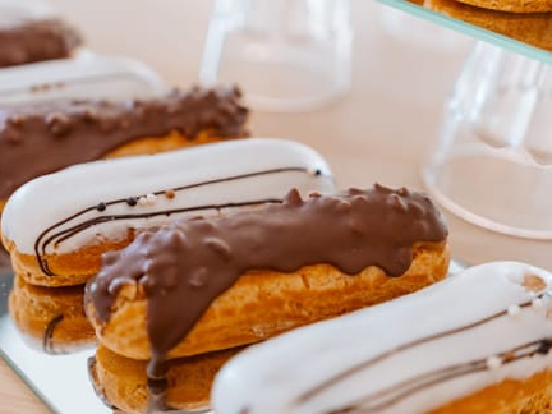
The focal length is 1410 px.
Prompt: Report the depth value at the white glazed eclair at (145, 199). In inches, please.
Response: 19.6

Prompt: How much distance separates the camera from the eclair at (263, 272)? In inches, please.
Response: 17.9

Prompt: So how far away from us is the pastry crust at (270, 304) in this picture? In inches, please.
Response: 18.0

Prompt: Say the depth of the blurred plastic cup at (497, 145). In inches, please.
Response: 22.3

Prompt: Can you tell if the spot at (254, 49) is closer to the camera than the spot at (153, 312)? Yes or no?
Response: No

